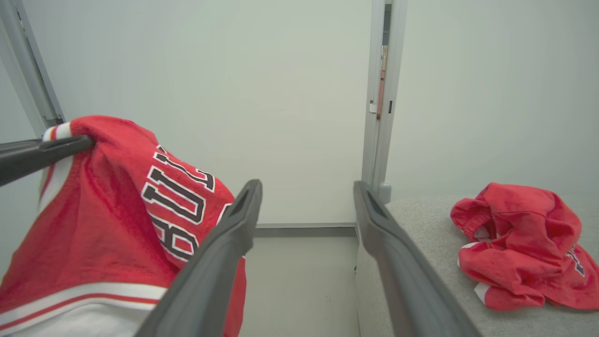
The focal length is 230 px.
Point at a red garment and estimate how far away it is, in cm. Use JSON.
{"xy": [529, 265], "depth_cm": 21.2}
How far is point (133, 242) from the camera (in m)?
0.18
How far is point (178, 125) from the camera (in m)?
0.71
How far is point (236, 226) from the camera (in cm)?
8.2
